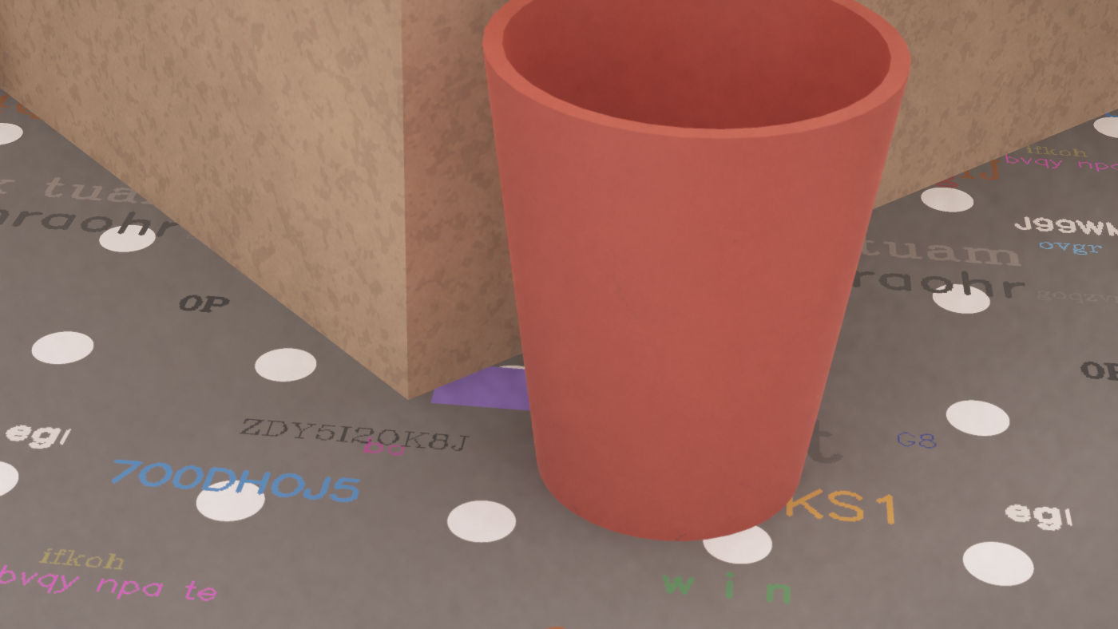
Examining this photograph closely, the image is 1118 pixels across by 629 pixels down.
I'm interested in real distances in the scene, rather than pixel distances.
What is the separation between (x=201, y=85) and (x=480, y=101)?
72 millimetres

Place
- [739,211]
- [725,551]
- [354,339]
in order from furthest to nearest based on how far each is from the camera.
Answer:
[354,339], [725,551], [739,211]

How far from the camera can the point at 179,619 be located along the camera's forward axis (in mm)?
308

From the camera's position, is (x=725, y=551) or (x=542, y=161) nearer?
(x=542, y=161)

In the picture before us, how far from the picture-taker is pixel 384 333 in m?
0.360

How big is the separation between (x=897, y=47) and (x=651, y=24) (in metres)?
0.047

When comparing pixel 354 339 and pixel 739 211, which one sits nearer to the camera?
pixel 739 211

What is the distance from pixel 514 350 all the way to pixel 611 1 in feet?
0.245

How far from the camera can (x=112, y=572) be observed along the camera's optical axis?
12.47 inches

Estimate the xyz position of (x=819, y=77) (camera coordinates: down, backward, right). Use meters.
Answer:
(-0.039, -0.328, 0.043)

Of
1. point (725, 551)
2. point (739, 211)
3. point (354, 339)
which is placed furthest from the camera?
point (354, 339)

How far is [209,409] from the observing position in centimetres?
35.7

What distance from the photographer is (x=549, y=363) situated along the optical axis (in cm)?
31.8

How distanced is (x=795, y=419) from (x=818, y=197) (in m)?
0.046

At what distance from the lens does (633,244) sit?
0.292 meters

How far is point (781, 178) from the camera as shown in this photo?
285 mm

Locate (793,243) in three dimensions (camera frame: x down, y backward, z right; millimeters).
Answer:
(-10, -294, 35)

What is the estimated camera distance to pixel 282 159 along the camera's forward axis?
1.213 ft

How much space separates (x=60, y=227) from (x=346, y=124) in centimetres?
9.4

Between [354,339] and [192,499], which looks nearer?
[192,499]

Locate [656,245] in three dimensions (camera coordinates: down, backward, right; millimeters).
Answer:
(-10, -291, 14)

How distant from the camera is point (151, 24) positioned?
0.395m
